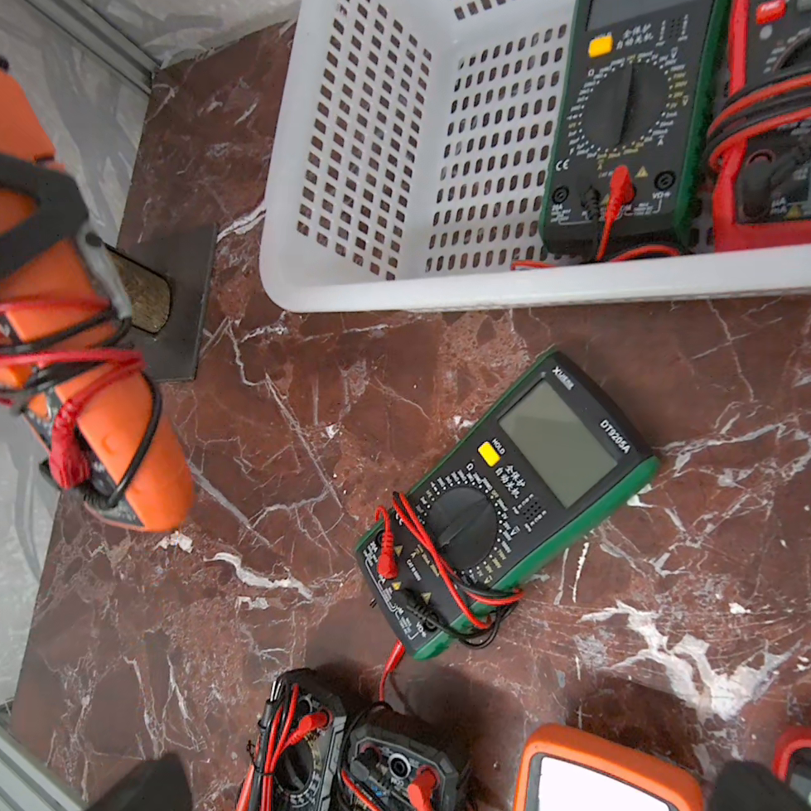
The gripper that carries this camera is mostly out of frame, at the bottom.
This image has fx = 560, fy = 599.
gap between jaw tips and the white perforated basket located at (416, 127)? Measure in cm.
40.5 centimetres
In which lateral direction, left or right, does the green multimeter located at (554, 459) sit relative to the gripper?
right
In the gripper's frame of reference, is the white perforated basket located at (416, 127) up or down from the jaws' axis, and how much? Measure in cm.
11.0 centimetres up
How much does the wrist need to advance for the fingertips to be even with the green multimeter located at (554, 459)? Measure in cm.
20.9 centimetres
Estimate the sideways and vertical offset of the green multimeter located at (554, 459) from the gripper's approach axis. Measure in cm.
5.8 centimetres right, 4.4 centimetres down
